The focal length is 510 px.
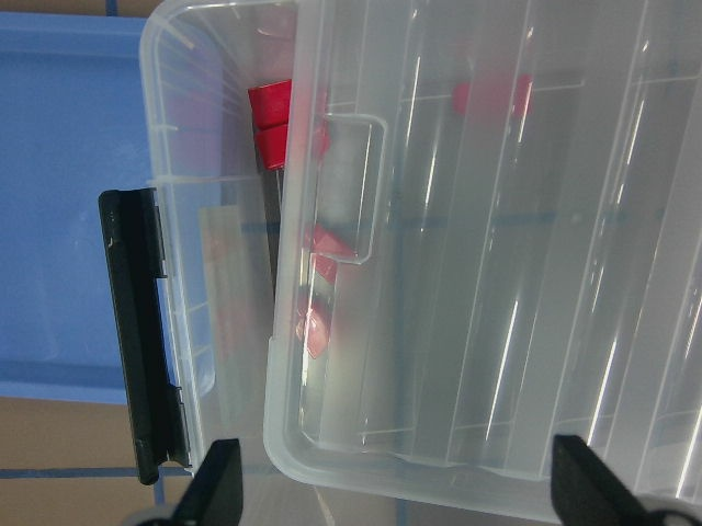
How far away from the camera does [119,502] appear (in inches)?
19.93

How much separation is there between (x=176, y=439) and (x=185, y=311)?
0.083 meters

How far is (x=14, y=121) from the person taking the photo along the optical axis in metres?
0.450

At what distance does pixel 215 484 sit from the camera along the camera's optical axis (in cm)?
12.0

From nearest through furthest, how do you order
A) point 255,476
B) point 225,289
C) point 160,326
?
point 160,326 → point 225,289 → point 255,476

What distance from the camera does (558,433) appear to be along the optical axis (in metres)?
0.452

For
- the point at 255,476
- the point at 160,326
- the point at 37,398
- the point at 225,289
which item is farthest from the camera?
the point at 37,398

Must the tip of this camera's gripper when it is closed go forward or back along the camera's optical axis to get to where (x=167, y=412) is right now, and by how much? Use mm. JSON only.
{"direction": "forward", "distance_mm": 154}

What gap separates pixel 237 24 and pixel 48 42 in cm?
23.8

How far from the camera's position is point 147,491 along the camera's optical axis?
0.504 m

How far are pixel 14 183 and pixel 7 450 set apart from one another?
26.3cm

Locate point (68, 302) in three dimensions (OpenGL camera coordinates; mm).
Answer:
(-266, -35, -473)

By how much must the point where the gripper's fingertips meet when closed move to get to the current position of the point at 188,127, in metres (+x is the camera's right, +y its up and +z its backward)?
(-0.114, 0.142, -0.151)

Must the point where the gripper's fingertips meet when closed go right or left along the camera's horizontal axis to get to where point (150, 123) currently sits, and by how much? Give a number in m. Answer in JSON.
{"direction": "left", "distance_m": 0.126}

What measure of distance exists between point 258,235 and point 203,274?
0.123 meters

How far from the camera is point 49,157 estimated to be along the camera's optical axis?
45.4 centimetres

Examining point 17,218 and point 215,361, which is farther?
point 17,218

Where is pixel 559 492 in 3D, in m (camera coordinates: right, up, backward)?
(0.057, -0.063, -0.140)

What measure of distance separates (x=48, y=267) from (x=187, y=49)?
0.921ft

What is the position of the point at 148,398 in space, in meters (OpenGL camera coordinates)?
(-0.122, -0.080, -0.303)

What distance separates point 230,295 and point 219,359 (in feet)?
0.155

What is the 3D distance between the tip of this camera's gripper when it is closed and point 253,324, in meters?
0.271

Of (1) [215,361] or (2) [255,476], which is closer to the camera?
(1) [215,361]

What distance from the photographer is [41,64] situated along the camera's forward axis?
0.442m

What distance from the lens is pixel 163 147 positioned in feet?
0.937

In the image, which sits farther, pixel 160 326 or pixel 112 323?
pixel 112 323

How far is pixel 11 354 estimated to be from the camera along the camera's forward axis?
0.482 m
